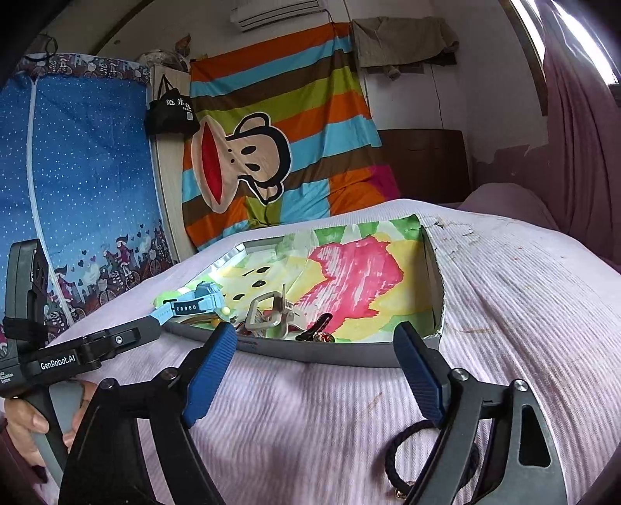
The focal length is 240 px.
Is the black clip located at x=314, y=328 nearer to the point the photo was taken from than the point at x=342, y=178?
Yep.
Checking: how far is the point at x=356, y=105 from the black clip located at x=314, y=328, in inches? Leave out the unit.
60.7
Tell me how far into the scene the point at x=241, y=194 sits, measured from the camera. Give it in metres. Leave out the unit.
1.310
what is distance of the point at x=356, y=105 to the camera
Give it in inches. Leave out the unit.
51.0
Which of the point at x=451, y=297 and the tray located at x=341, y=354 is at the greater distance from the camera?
point at x=451, y=297
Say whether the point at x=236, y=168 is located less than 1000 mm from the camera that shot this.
Nope.
